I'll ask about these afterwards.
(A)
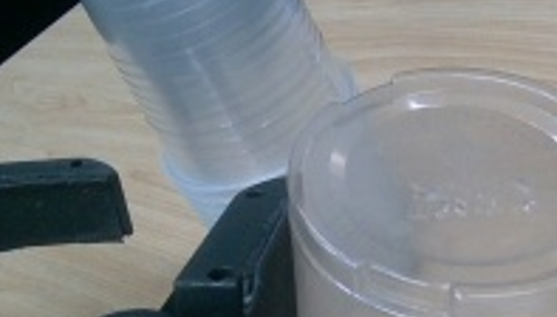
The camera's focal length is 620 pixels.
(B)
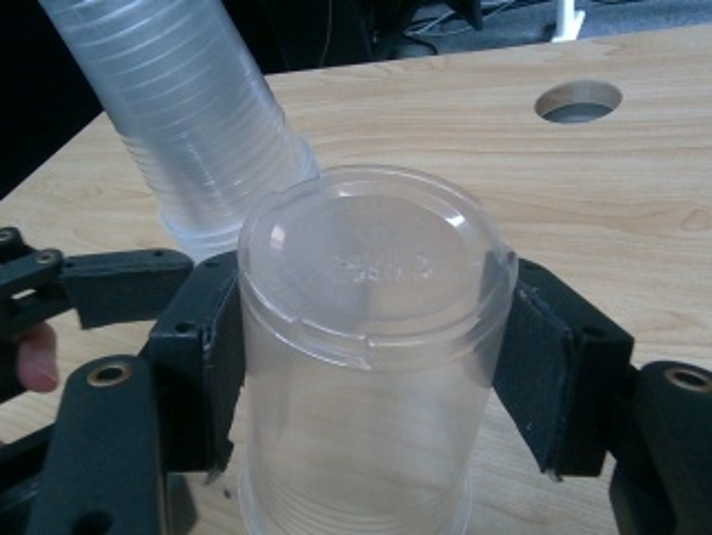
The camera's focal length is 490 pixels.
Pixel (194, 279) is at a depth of 3.4 in.
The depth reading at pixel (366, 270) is 3.4 in.
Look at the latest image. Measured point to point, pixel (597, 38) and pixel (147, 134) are 13.7 in apart.
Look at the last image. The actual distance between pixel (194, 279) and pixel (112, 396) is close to 1.2 in.
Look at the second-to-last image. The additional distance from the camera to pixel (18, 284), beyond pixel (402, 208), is 10.7 in.
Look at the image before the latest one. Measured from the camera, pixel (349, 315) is 3.1 in away.
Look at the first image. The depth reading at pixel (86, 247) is 14.1 in.
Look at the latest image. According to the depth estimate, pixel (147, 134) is 6.3 in from the camera.
